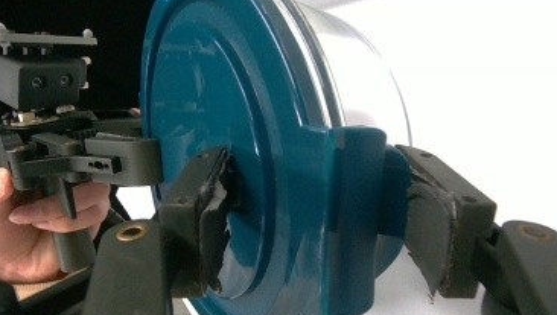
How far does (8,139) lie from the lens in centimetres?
17.5

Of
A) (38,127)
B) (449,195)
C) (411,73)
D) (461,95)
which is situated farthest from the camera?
(38,127)

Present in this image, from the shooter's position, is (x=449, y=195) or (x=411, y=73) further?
(x=411, y=73)

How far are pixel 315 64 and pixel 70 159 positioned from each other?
14.6 cm

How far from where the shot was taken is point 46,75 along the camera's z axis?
8.02 inches

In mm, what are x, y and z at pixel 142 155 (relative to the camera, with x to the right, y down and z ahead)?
(-68, -1, 165)

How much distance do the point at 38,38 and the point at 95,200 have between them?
0.104 meters

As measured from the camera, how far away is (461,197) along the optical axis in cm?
6.7

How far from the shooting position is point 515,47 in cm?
13.7

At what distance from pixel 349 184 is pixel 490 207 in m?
0.029

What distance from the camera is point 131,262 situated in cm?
5.5

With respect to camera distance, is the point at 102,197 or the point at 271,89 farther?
the point at 102,197

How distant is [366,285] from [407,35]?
0.500ft

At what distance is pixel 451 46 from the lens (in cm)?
16.0

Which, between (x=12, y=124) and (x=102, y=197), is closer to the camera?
(x=12, y=124)

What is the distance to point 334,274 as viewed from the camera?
72 mm

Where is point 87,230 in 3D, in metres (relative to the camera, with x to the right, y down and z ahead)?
(-0.134, 0.051, 0.234)

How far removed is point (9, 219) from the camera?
0.680ft

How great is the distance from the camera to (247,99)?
3.34 inches

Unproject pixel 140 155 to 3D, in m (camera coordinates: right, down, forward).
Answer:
(-0.068, -0.001, 0.165)

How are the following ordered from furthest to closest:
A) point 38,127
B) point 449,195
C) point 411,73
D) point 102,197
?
point 102,197, point 38,127, point 411,73, point 449,195

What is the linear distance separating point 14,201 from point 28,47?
0.093m

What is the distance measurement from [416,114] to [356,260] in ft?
0.362
